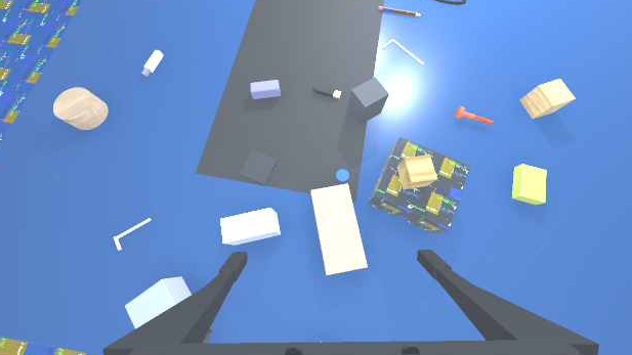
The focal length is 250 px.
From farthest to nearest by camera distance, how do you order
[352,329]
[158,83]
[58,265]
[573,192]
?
1. [158,83]
2. [573,192]
3. [58,265]
4. [352,329]

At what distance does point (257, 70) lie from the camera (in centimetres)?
47.1

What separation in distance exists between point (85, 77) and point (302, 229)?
1.633ft

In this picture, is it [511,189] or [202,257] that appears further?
[511,189]

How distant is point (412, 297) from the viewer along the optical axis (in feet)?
1.162

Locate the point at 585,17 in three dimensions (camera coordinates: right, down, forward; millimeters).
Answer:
(531, -315, 504)

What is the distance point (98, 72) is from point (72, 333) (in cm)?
43.8

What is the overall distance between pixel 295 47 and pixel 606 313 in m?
0.629

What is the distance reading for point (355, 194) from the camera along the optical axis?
398 mm

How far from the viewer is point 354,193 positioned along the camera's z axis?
1.308 ft

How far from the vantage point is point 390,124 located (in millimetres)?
436

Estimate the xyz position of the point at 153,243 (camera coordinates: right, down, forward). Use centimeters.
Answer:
(-24.4, 10.0, 37.7)

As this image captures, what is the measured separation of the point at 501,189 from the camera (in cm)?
40.0

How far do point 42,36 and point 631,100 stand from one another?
2479 millimetres

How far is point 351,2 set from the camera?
52.1cm

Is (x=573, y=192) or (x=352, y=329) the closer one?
(x=352, y=329)

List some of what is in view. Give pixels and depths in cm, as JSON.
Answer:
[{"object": "cube", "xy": [417, 172], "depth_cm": 32.0}, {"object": "block", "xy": [250, 226], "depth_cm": 33.4}, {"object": "plug", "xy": [326, 91], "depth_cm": 44.5}, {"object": "coin", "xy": [342, 175], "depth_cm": 40.6}, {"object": "box", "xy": [338, 229], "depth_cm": 35.8}]

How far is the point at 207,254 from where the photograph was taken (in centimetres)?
37.3
